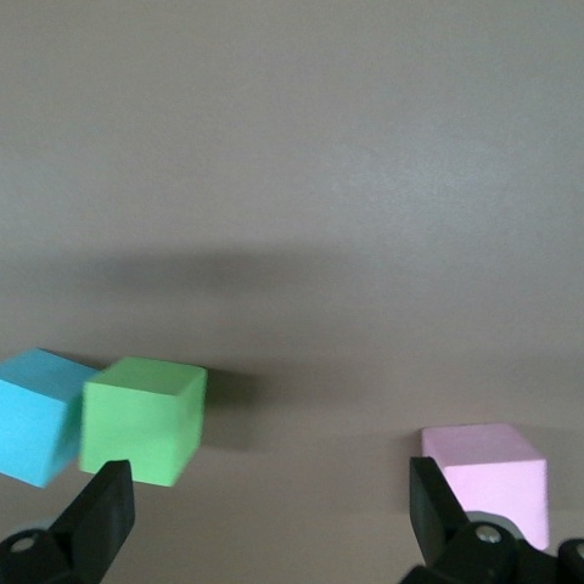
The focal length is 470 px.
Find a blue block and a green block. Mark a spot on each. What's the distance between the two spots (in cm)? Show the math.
Blue block: at (23, 419), depth ≈ 29.5 cm
Green block: at (142, 414), depth ≈ 28.8 cm
Difference across the image ≈ 7.8 cm
Depth difference = 29.5 - 28.8 = 0.7 cm
Distance = √(difference across the image² + depth difference²) = √(7.8² + 0.7²) = 7.8 cm
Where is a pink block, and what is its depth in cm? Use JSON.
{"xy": [493, 471], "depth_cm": 28.9}
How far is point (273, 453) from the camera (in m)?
0.35
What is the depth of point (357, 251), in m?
0.33
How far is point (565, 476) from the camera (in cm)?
34.7
